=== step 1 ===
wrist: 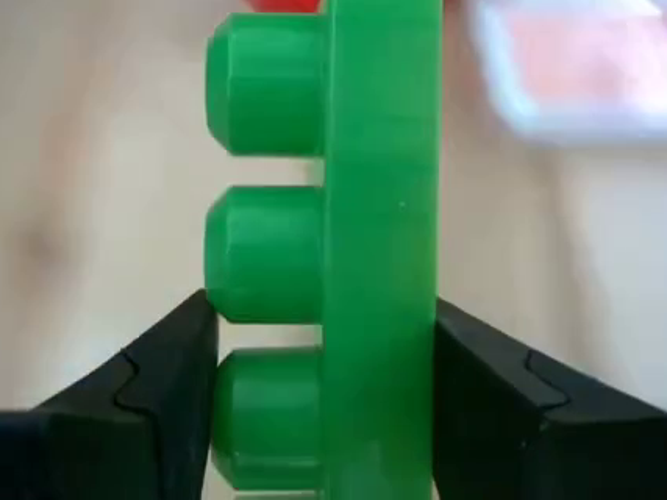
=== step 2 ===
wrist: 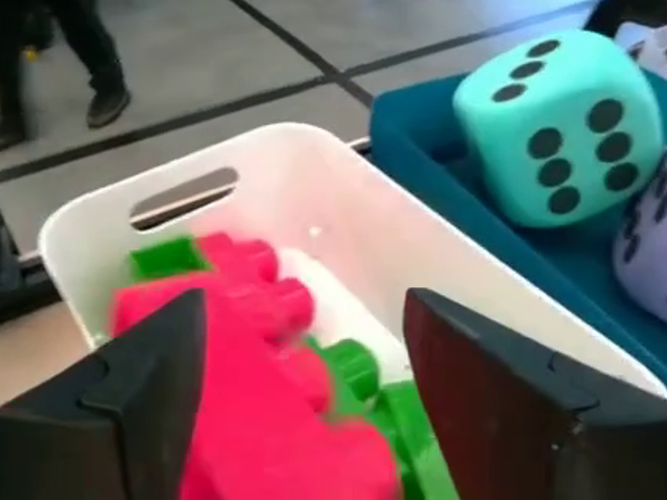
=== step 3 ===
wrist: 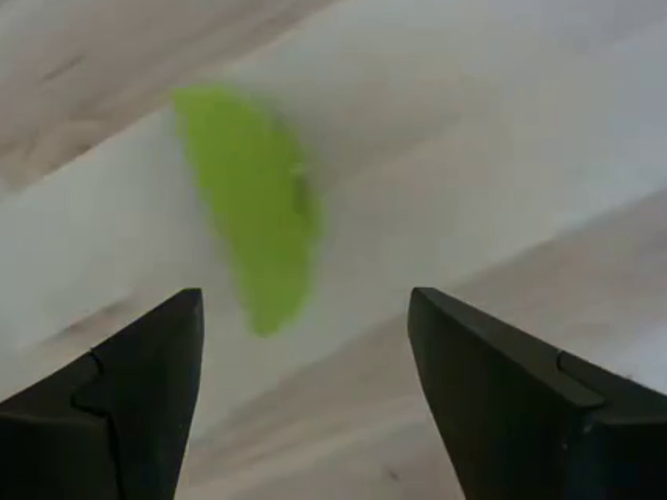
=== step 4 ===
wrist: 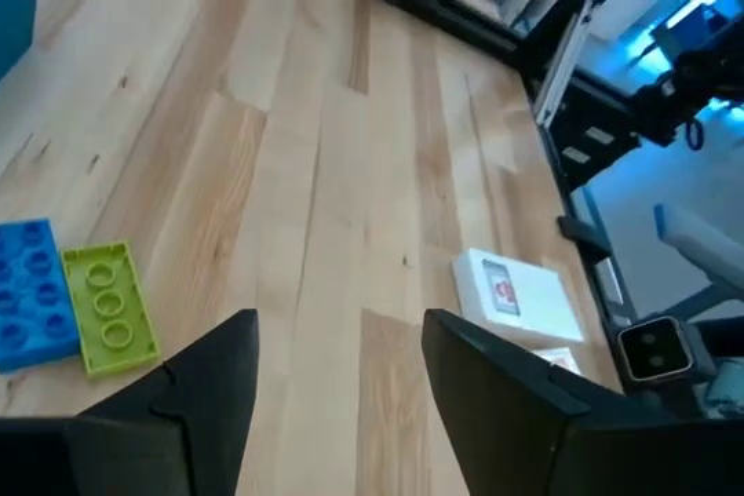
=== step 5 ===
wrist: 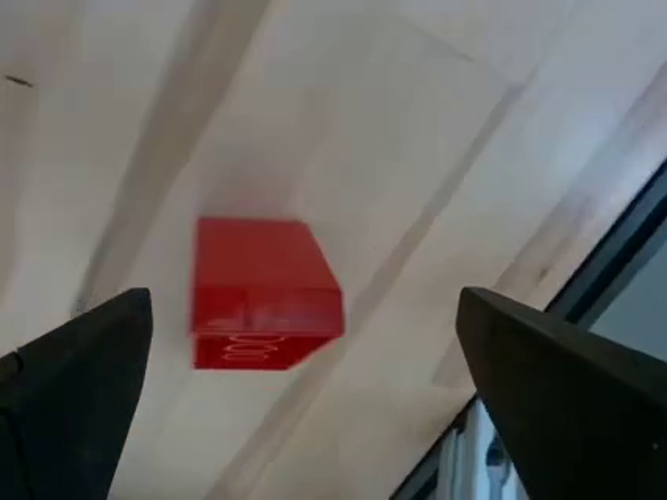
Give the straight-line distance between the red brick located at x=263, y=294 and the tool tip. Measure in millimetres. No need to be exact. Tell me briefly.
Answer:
Roughly 12 mm.
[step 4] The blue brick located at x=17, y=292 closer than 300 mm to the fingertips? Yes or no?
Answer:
yes
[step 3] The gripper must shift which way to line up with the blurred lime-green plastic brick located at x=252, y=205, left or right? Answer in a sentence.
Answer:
I'm going with left.
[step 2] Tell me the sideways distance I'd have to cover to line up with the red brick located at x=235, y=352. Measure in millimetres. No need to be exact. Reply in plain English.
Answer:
Roughly 21 mm to the left for the red brick located at x=235, y=352.
